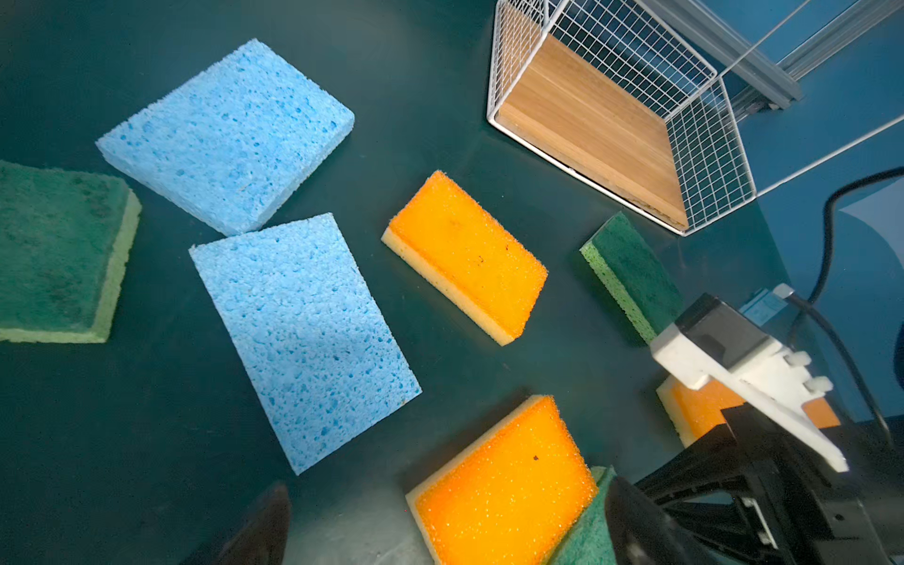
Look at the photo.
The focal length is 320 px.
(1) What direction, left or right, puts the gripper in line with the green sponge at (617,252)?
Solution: right
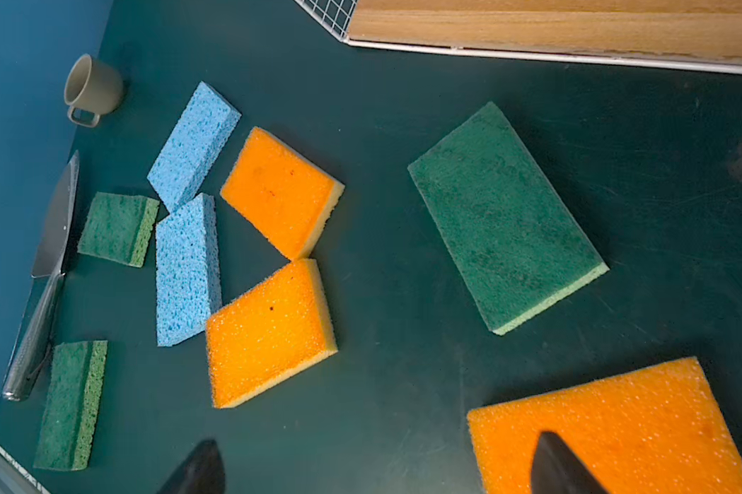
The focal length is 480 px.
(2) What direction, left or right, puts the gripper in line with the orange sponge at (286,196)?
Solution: left
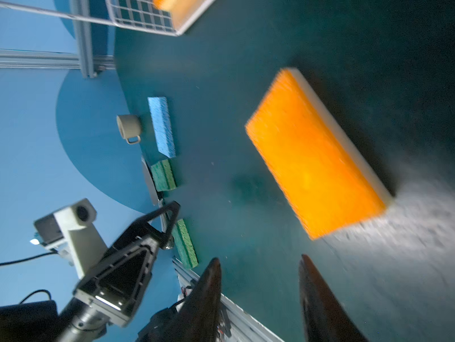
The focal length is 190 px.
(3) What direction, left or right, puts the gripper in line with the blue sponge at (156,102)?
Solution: left
